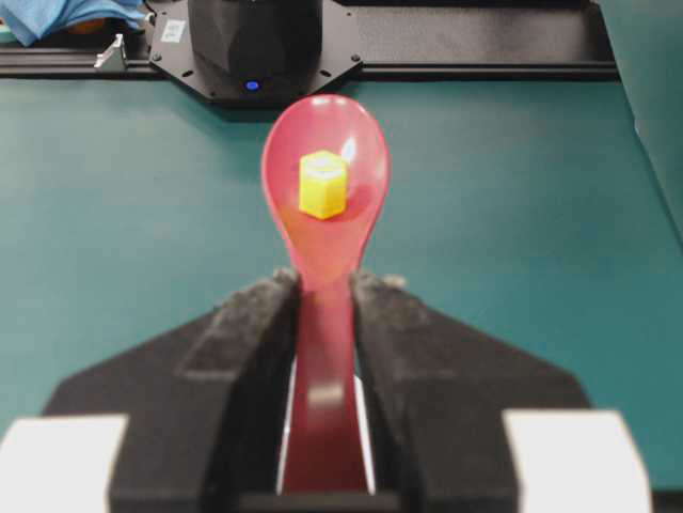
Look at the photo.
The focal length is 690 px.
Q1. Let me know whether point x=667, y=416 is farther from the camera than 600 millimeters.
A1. no

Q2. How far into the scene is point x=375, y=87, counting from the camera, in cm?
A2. approx. 66 centimeters

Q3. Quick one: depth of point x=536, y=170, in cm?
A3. approx. 60 centimeters

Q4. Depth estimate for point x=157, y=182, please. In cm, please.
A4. approx. 56 centimeters

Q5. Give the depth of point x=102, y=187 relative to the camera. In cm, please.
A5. approx. 55 centimeters

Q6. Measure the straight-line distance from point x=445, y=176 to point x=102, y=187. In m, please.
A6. approx. 0.28 meters

